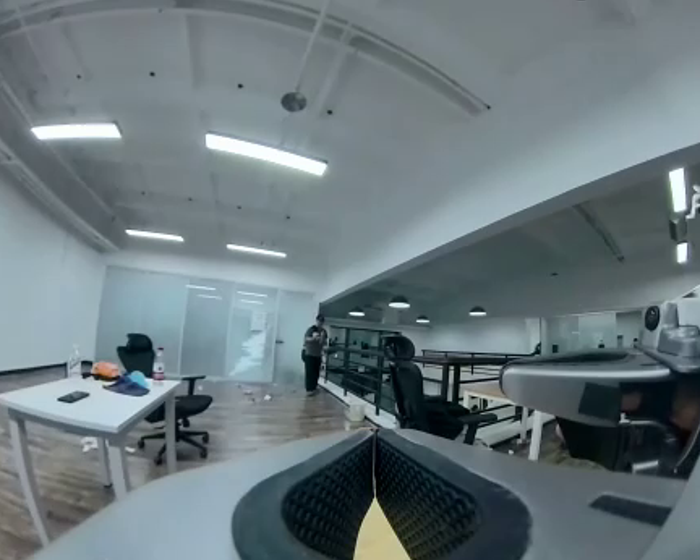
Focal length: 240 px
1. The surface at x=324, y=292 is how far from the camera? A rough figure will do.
6.2 m
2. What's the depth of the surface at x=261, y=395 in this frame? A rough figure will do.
4.2 m
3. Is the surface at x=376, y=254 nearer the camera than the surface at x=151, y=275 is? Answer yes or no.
yes
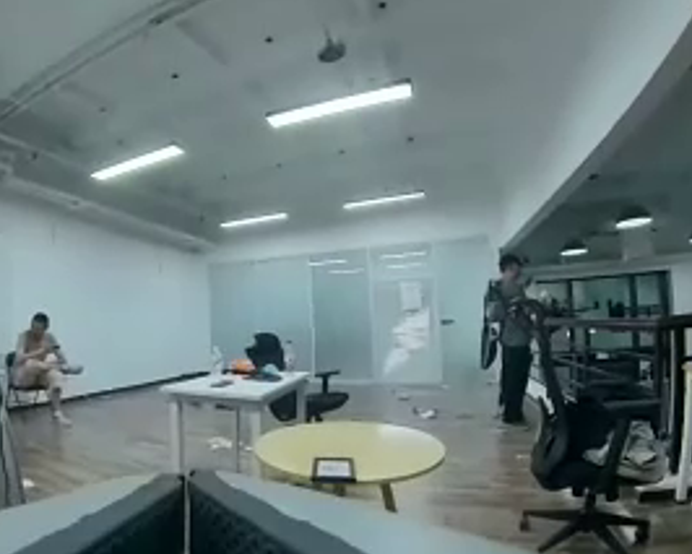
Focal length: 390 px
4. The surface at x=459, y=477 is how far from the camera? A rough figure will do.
2.8 m
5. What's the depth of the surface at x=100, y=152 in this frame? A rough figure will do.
4.7 m
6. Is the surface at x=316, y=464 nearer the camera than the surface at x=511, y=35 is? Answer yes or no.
yes
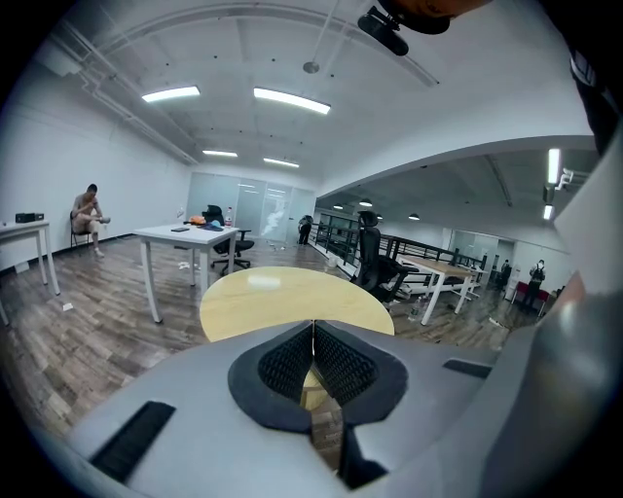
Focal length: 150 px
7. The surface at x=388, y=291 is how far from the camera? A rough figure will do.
1.3 m
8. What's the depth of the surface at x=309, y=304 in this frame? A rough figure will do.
0.5 m
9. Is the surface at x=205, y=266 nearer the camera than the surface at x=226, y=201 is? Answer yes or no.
yes
